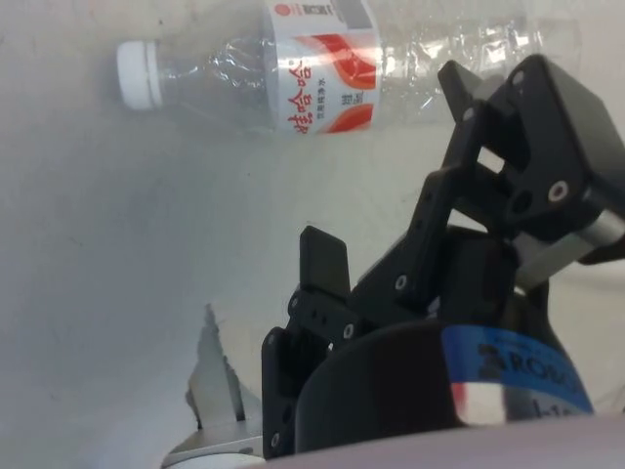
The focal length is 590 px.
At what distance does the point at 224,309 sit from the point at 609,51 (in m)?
0.31

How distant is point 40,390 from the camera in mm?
470

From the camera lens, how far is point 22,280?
15.63 inches

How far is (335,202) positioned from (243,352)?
0.15m

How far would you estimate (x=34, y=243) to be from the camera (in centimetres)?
38.0

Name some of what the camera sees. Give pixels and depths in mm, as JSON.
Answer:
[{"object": "bottle", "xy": [321, 68], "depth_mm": 271}]

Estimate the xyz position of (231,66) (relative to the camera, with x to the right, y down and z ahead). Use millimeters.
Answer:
(-38, -82, 273)

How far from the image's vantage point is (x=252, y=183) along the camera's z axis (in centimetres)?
38.1

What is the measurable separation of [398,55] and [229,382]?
1.088 feet

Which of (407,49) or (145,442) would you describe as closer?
(407,49)

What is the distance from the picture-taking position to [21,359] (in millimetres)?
444

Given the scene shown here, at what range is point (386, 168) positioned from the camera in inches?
15.46

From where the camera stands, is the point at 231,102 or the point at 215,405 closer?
the point at 231,102

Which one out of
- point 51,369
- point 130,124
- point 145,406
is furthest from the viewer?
point 145,406

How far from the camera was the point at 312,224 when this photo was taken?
41.2 centimetres

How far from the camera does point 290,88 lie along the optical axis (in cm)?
27.3

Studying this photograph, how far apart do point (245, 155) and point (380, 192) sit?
3.84 inches

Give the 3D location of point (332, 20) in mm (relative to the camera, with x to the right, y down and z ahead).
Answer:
(8, -104, 276)
